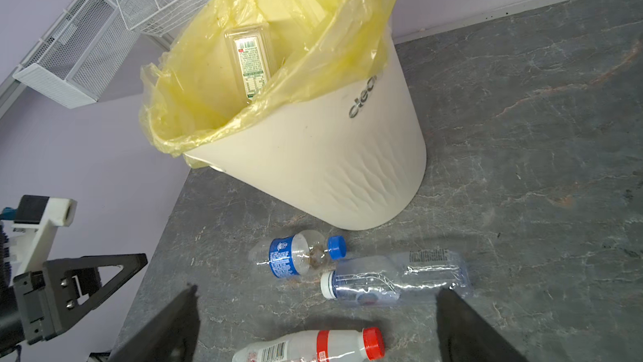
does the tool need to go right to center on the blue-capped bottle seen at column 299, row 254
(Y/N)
N
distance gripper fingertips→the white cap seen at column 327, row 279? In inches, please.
12.1 inches in a straight line.
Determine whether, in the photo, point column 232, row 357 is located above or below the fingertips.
In the photo, point column 232, row 357 is below the fingertips.
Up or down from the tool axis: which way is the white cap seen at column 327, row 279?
Shift down.
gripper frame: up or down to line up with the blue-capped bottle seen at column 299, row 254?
It's down in the gripper's frame.
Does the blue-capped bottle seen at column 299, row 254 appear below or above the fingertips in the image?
In the image, the blue-capped bottle seen at column 299, row 254 is above the fingertips.
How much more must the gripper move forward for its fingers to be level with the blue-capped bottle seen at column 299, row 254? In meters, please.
I'd say 0.237 meters.
